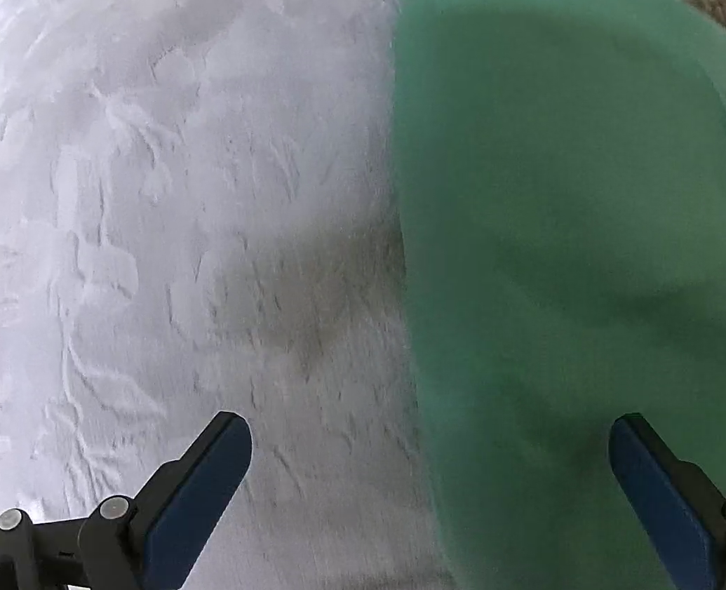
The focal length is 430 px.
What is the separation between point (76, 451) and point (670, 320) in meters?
0.25

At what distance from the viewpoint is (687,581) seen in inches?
2.04

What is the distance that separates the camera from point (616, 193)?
0.399ft

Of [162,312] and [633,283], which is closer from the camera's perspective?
[633,283]

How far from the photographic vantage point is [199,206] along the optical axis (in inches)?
7.02

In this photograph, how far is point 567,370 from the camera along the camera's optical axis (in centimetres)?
11.7

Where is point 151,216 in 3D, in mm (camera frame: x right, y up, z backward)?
(-97, 35, -179)

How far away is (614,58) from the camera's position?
5.24 inches

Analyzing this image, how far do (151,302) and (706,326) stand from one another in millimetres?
216

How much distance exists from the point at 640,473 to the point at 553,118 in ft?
0.38

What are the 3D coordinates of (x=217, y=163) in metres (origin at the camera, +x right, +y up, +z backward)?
(-0.067, 0.058, -0.181)

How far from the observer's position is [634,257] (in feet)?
0.38

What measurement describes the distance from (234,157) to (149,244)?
0.05 m

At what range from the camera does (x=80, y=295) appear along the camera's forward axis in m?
0.17

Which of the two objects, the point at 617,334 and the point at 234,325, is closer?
the point at 617,334

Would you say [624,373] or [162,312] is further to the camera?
[162,312]

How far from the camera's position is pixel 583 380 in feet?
0.38

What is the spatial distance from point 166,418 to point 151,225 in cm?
8.4

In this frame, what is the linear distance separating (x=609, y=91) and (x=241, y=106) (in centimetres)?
16.0

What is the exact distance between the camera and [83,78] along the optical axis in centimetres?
20.7

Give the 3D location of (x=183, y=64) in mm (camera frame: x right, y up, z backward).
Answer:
(-100, 119, -193)
